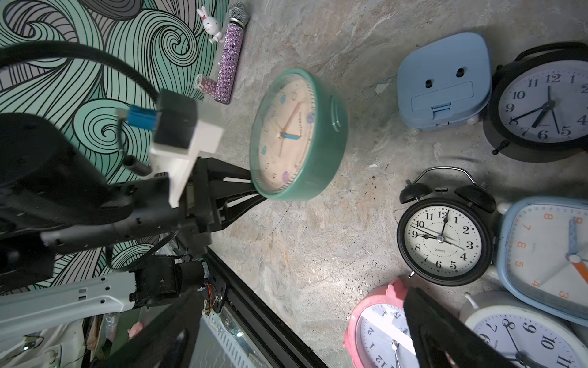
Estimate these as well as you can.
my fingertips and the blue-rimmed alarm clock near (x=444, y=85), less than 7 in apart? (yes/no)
no
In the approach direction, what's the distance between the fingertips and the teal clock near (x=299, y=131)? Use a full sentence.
To be level with the teal clock near (x=299, y=131), the gripper must still advance 5.6 in.
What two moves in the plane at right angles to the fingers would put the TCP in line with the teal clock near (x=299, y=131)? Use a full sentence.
To face the teal clock near (x=299, y=131) head-on, the hand should translate 0.1 in left and 1.5 in up.
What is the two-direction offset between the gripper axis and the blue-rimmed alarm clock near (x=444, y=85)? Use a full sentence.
To center the blue-rimmed alarm clock near (x=444, y=85) on the tool axis, the gripper moves 6.3 in right and 3.0 in up.
